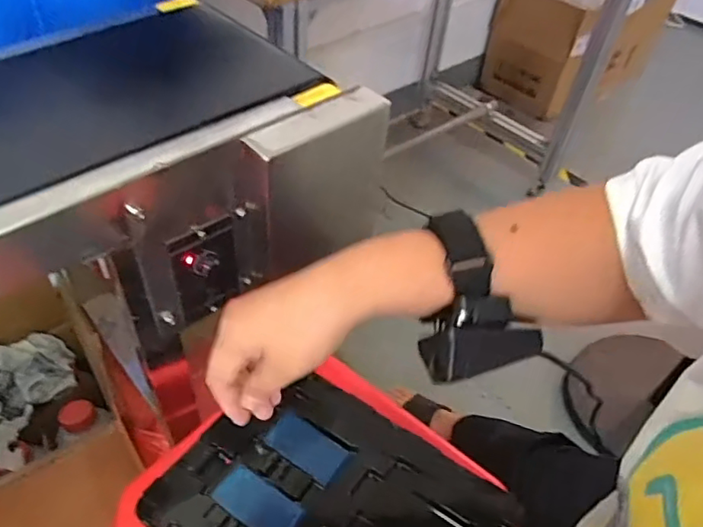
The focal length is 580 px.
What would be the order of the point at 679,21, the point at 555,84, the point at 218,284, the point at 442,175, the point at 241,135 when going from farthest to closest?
the point at 679,21, the point at 555,84, the point at 442,175, the point at 218,284, the point at 241,135

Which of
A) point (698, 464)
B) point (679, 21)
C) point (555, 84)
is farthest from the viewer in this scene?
point (679, 21)

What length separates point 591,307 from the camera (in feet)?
1.204

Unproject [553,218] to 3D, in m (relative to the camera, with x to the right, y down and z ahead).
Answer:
(0.112, -0.023, 0.348)

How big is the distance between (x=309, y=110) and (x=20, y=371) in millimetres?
652

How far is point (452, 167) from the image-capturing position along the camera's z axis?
1794 mm

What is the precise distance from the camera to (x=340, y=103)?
0.485 m

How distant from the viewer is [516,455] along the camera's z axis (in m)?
0.681

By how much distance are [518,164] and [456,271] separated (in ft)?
4.951

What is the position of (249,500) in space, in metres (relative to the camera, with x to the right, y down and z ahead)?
(-0.093, 0.215, 0.492)

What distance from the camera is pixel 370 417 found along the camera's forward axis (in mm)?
564

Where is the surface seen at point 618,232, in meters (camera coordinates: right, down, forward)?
(0.147, -0.015, 0.347)

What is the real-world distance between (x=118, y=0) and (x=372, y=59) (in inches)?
47.49

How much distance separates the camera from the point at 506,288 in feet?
1.169

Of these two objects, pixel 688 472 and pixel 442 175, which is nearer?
pixel 688 472

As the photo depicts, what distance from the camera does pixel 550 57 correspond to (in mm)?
1976

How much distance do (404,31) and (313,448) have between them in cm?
149.3

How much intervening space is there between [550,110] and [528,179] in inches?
17.32

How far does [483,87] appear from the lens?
2.164 m

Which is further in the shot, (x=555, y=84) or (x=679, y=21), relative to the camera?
(x=679, y=21)

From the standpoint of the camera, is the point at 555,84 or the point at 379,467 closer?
the point at 379,467

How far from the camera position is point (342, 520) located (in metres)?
0.490

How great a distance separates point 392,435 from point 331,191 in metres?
1.114
